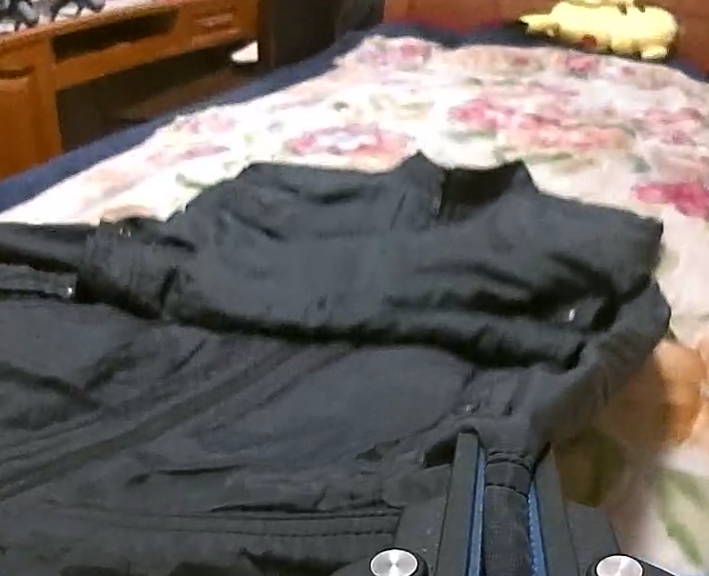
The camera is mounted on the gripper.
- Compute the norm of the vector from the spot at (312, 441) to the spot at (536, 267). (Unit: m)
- About 0.218 m.
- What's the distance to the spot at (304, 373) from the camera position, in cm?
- About 38.8 cm.
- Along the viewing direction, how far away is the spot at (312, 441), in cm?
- About 33.4 cm.
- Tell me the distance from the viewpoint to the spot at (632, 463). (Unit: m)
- About 0.312 m.
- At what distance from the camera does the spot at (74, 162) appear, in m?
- About 0.942 m.
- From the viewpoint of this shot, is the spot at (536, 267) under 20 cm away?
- No.
